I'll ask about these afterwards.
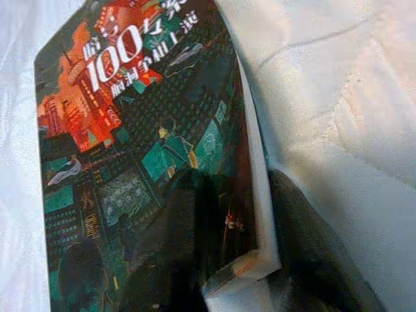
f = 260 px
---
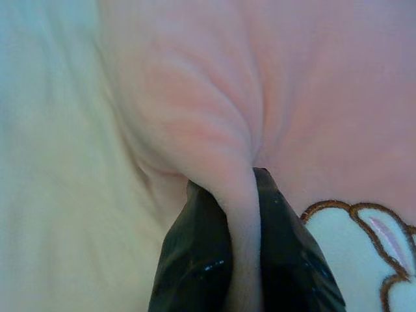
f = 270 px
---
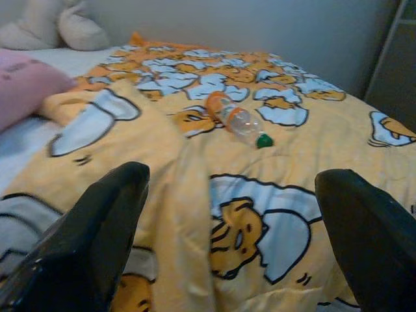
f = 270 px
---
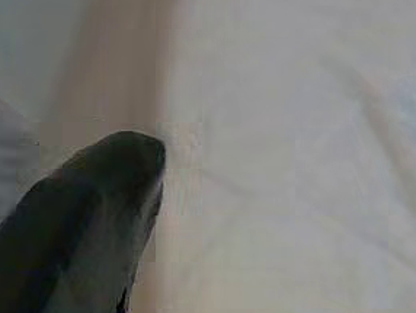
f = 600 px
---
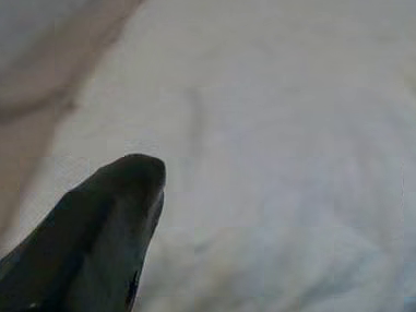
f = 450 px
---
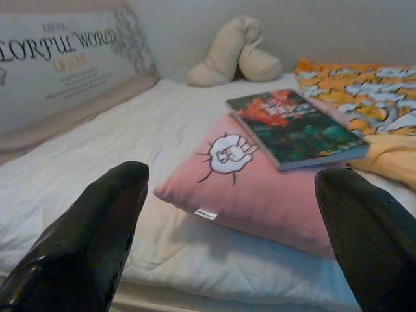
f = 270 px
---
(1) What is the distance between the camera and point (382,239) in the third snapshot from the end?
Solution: Point (382,239) in the third snapshot from the end sits 31.8 cm from the camera.
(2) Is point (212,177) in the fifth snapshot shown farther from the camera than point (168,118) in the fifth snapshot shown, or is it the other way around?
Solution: Seen from the camera, of point (212,177) in the fifth snapshot shown and point (168,118) in the fifth snapshot shown the further one is point (168,118) in the fifth snapshot shown.
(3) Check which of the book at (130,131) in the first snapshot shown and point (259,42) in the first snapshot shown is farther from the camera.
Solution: Of the two, the book at (130,131) in the first snapshot shown and point (259,42) in the first snapshot shown, the farther is the book at (130,131) in the first snapshot shown.
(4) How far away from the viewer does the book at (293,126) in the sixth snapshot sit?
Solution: In camera coordinates, the book at (293,126) in the sixth snapshot has a depth of 40.6 cm.
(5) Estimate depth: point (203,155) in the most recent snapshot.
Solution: Point (203,155) in the most recent snapshot sits 39.4 cm from the camera.
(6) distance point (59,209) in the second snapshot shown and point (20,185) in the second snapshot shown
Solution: A string stretched from point (59,209) in the second snapshot shown to point (20,185) in the second snapshot shown would measure 3.4 cm.
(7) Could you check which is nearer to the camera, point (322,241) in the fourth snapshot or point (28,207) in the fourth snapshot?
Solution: Between point (322,241) in the fourth snapshot and point (28,207) in the fourth snapshot, the one more in the foreground is point (28,207) in the fourth snapshot.
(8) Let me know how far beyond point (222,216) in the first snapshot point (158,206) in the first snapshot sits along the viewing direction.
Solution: Taking point (222,216) in the first snapshot as the reference, point (158,206) in the first snapshot is farther away by 3.5 cm.
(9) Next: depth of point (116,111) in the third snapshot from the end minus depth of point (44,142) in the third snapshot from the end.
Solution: Relative to the camera, point (116,111) in the third snapshot from the end is deeper than point (44,142) in the third snapshot from the end by 8.9 cm.
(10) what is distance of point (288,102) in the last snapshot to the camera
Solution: The photo places point (288,102) in the last snapshot at a depth of 47.1 cm.
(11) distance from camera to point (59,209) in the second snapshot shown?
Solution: Point (59,209) in the second snapshot shown appears at a camera distance of 16.8 cm.
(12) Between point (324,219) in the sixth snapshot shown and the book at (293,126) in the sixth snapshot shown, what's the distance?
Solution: Between point (324,219) in the sixth snapshot shown and the book at (293,126) in the sixth snapshot shown, the distance is 32.8 cm.
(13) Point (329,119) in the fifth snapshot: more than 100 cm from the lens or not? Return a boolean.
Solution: False
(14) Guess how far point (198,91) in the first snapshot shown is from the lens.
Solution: In camera coordinates, point (198,91) in the first snapshot shown has a depth of 10.8 cm.
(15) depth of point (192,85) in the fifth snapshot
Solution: Seen from the camera, point (192,85) in the fifth snapshot lies at a depth of 60.7 cm.
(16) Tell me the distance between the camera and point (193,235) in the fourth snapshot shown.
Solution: Looking through the camera, point (193,235) in the fourth snapshot shown is about 36.1 cm away.
